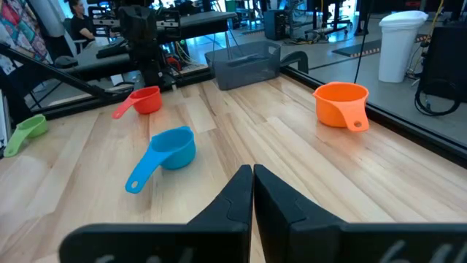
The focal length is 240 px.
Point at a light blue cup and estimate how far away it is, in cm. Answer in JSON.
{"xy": [171, 152], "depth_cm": 35.0}
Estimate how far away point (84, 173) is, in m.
0.410
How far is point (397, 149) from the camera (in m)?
0.338
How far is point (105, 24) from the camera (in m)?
0.483
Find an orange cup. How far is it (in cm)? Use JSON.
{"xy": [347, 107], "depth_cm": 36.4}
